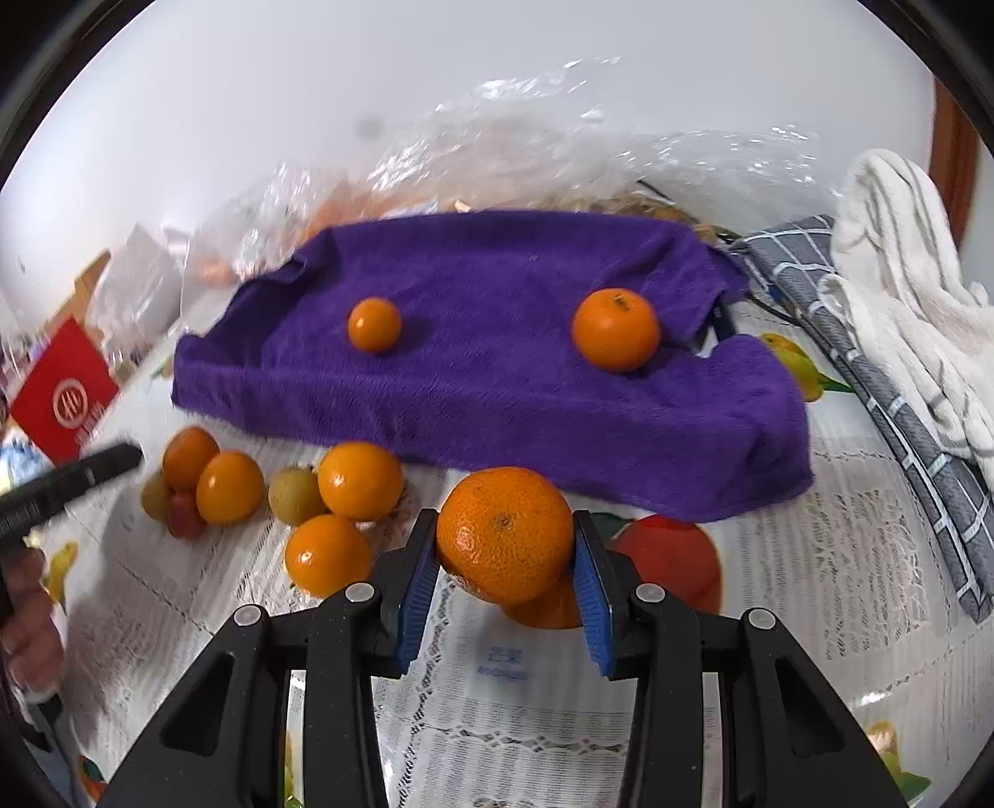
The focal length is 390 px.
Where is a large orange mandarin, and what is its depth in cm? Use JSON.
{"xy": [505, 523], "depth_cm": 9.8}
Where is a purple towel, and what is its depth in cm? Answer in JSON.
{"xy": [664, 427], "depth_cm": 12.4}
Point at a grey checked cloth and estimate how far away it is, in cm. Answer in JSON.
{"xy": [784, 259], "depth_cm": 20.6}
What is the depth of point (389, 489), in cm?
13.8
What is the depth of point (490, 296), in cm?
24.2
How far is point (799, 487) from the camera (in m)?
0.130
